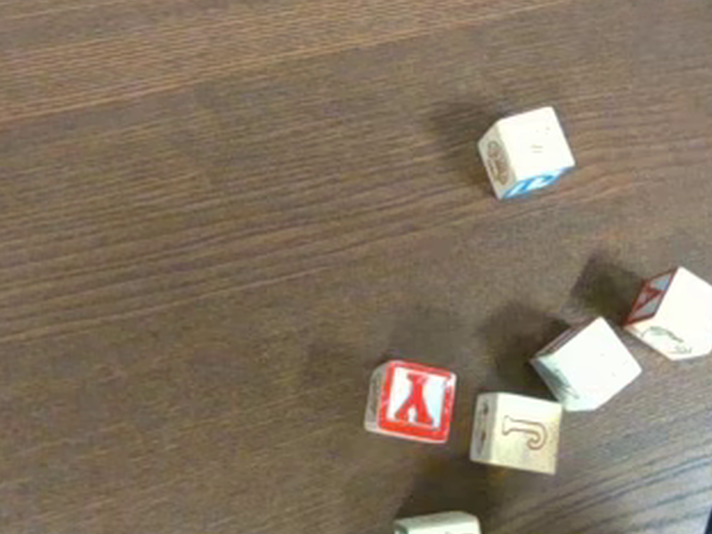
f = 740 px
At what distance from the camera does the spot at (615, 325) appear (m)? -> 0.368 metres
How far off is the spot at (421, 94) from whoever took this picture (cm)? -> 38.0 centimetres
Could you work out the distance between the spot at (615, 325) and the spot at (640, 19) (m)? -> 0.173 metres
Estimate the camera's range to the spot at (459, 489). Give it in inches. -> 13.3 inches
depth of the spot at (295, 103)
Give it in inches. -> 14.5 inches
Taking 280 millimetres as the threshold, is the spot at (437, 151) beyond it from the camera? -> Yep
